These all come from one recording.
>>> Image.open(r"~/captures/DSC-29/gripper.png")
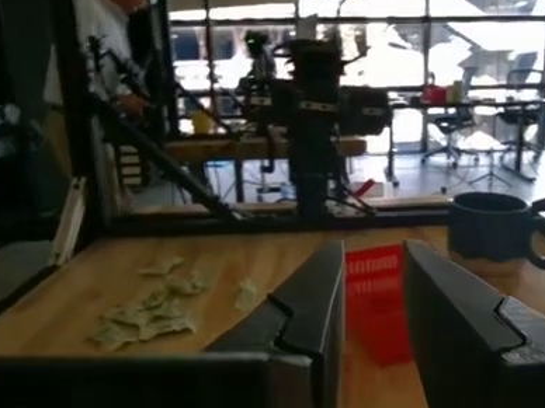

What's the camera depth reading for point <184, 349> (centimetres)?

45.9 cm

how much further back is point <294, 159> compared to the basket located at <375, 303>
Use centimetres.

23.4 cm

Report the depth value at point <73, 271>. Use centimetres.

67.7 cm

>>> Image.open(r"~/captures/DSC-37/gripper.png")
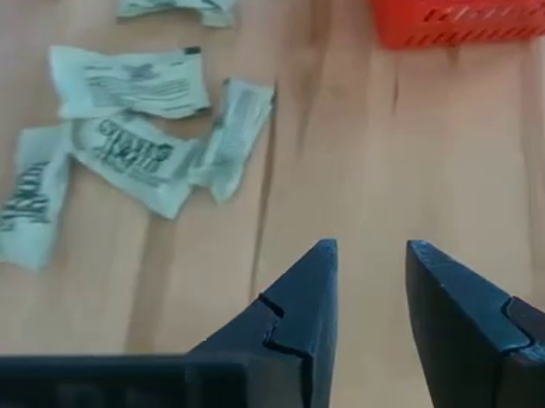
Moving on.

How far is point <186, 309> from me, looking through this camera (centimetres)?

18.5 cm

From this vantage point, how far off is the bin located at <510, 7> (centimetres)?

16.7 cm

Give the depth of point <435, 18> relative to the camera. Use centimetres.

17.3 cm

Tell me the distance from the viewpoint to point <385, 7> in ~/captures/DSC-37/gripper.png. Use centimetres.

18.1 cm

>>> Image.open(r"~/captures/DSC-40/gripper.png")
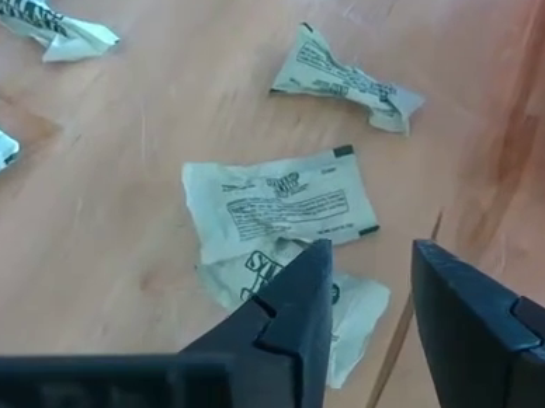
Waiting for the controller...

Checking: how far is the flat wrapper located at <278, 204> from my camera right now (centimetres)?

15.0 cm

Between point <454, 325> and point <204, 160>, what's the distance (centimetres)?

10.7 cm

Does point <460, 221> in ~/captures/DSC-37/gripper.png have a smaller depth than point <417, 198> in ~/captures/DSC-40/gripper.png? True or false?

False

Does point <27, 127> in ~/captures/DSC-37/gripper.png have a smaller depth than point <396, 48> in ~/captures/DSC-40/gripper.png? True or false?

False

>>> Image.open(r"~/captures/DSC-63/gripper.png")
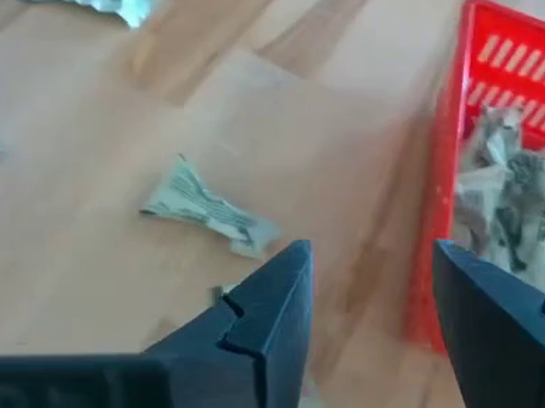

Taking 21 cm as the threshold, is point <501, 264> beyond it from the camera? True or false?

False

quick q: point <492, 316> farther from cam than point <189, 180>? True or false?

False

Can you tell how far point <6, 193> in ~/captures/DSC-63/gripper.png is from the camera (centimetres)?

18.4 cm

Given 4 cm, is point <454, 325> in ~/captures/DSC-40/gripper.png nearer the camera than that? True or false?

False

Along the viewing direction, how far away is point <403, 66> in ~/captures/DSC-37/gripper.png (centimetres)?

20.9 cm

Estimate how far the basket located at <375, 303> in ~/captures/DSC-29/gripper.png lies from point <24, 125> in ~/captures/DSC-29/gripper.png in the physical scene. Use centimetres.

98.7 cm

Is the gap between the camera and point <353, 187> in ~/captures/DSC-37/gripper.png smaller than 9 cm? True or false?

False

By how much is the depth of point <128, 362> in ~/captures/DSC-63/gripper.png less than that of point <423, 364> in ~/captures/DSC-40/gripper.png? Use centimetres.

10.2 cm

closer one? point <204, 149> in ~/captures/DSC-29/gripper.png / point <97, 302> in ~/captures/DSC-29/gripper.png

Point <97, 302> in ~/captures/DSC-29/gripper.png

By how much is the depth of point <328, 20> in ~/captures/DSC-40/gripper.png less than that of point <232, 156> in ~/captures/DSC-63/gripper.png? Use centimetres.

2.8 cm

